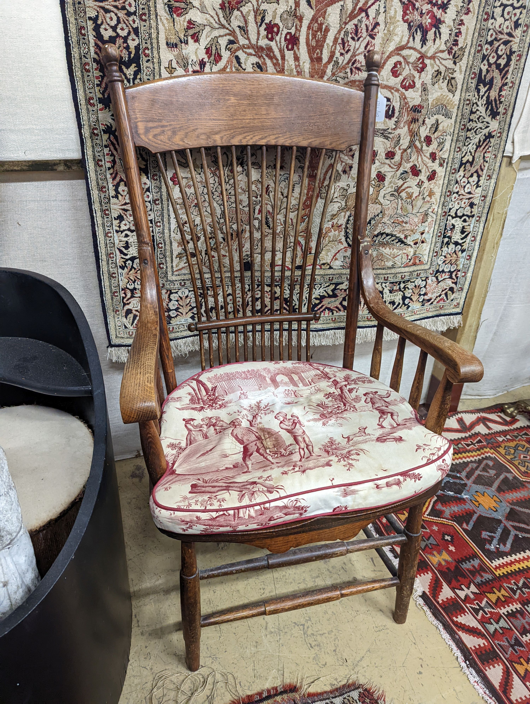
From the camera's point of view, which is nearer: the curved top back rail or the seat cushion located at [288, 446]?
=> The seat cushion
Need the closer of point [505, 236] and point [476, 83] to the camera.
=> Point [476, 83]
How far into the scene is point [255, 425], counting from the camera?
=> 34.6 in
